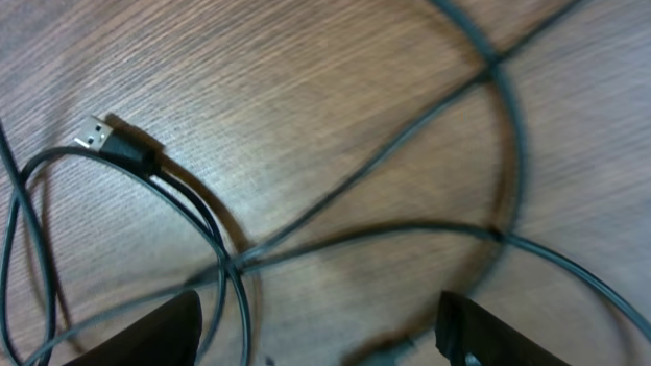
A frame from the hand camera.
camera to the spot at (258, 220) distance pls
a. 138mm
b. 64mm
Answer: a
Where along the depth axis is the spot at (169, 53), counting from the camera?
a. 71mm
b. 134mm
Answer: b
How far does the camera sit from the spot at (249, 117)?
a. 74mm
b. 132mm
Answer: b
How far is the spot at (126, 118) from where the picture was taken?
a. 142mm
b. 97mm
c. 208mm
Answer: a
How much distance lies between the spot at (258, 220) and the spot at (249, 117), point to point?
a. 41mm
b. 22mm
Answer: a
